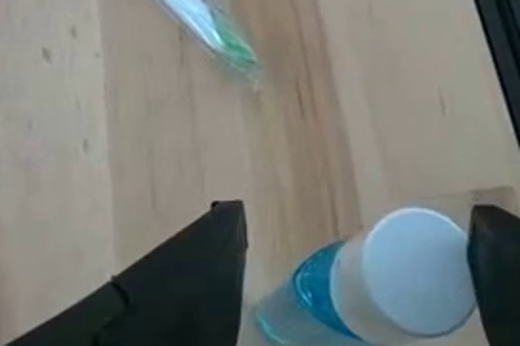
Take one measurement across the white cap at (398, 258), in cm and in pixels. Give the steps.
Real span: about 2.2 cm
Edges: (392, 212), (410, 339)
Apparent span = sqrt((410 - 392)^2 + (339 - 212)^2) = 128 px
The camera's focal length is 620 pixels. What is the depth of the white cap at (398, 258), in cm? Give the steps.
Depth = focal length * real span / apparent span = 620 * 2.2 / 128 = 10.7 cm
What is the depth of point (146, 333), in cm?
6.3
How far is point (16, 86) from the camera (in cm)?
20.1
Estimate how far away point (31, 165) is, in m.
0.193
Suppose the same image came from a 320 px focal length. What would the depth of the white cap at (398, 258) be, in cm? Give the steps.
Depth = focal length * real span / apparent span = 320 * 2.2 / 128 = 5.5 cm
